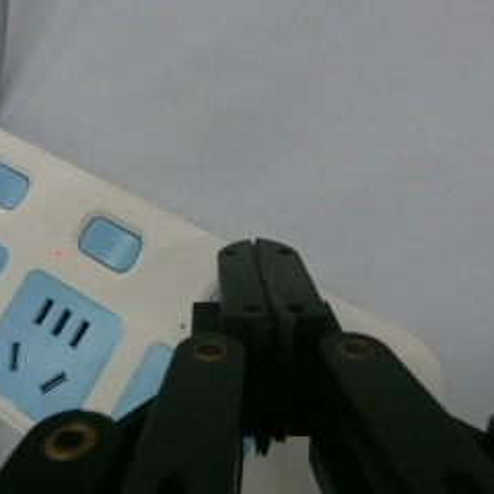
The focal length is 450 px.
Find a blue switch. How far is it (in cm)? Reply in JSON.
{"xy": [110, 243], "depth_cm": 12.5}
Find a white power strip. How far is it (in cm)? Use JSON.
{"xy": [91, 318], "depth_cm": 12.0}
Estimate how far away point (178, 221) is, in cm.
12.3
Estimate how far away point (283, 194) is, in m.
0.15
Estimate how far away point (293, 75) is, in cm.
16.2
